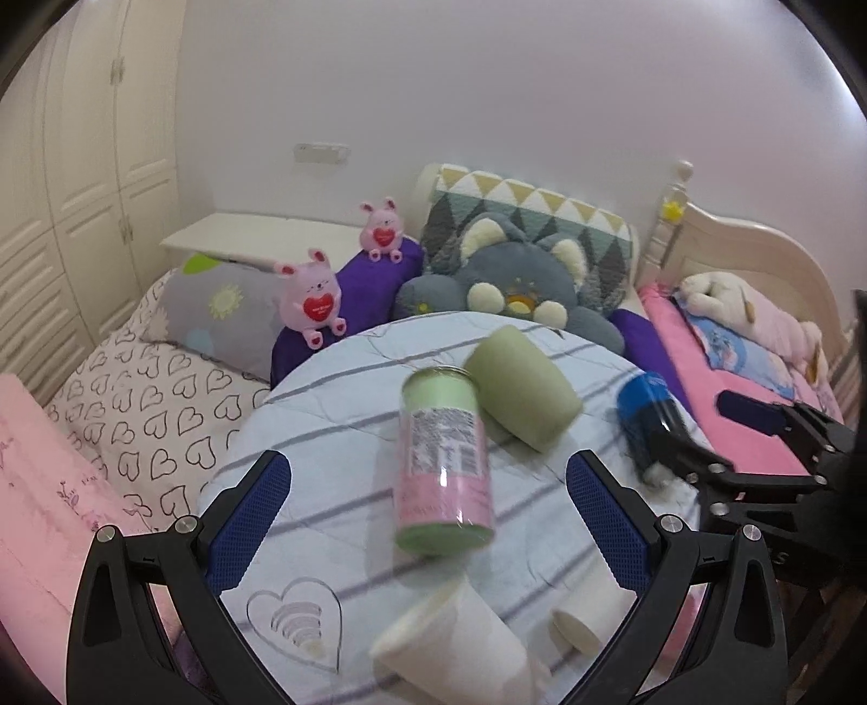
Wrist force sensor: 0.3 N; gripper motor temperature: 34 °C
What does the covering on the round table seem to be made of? Fabric
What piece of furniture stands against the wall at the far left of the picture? A white wardrobe
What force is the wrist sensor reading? The wrist force sensor reads 0.3 N.
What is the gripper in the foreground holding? Nothing
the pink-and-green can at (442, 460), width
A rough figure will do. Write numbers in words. two inches
